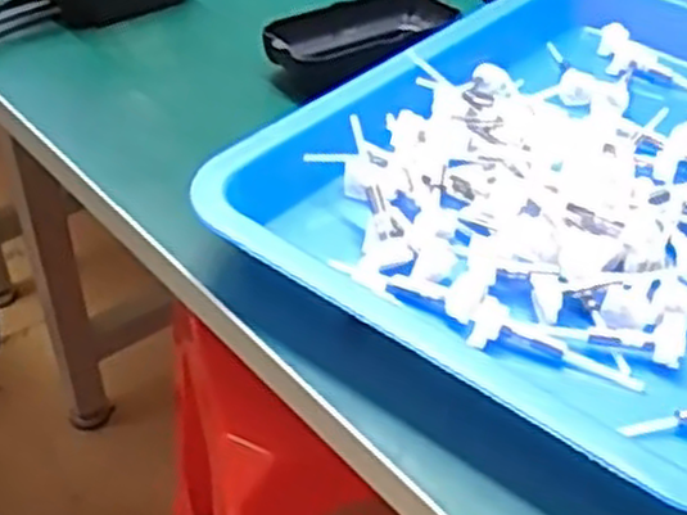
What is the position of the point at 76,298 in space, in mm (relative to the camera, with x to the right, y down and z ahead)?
(-330, 51, 1205)

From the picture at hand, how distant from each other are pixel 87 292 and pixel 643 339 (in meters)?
0.956

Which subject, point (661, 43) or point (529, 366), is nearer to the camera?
point (529, 366)

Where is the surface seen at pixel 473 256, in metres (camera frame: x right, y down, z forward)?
(0.053, -0.001, 0.391)

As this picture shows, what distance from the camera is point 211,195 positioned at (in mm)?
396

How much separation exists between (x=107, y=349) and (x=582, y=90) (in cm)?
90.3

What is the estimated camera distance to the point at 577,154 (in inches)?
17.00

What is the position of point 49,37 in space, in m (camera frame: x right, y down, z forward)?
(-0.169, -0.127, 0.563)

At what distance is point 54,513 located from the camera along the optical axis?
3.868ft

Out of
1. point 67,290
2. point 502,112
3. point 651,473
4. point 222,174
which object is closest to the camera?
point 651,473

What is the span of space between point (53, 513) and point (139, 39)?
0.784 m

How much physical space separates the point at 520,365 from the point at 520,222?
0.071 m

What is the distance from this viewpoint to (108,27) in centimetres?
57.7

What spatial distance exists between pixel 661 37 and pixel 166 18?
0.295 metres

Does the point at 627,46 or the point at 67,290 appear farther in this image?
the point at 67,290

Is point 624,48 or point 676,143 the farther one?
point 624,48

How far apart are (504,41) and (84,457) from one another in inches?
36.83

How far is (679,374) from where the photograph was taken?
354 millimetres

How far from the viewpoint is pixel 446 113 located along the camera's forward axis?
1.471 ft

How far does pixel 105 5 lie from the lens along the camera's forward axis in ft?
1.885

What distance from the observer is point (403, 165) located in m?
0.428

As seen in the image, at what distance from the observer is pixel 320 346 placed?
0.375m

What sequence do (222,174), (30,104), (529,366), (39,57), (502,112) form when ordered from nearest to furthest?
(529,366)
(222,174)
(502,112)
(30,104)
(39,57)
